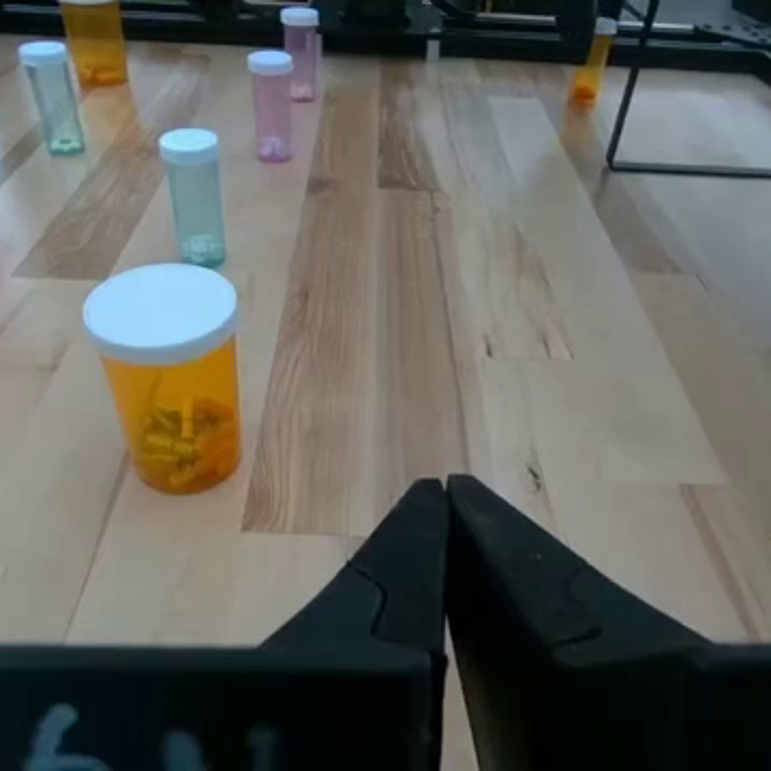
(1) Question for the scene: gripper goes 2 in ahead in its facing direction — is the small orange bottle seen at x=163, y=309 still beyond it?
A: Yes
B: No
Solution: A
(2) left or right of the gripper, the small orange bottle seen at x=163, y=309?
A: left
B: right
Solution: A
